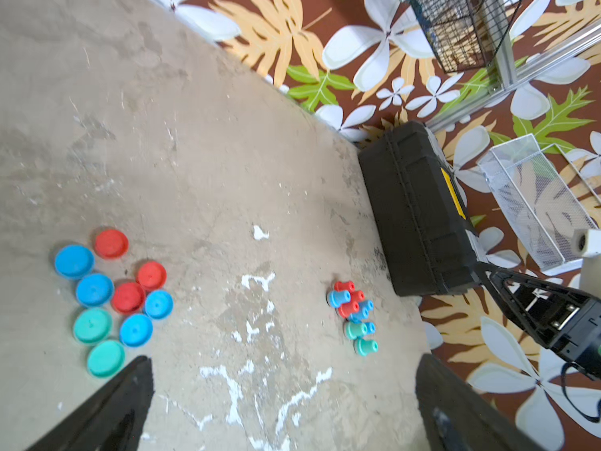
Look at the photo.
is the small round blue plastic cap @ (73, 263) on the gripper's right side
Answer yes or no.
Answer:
no
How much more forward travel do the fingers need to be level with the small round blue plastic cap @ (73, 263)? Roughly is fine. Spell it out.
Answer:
one hundred eighteen millimetres
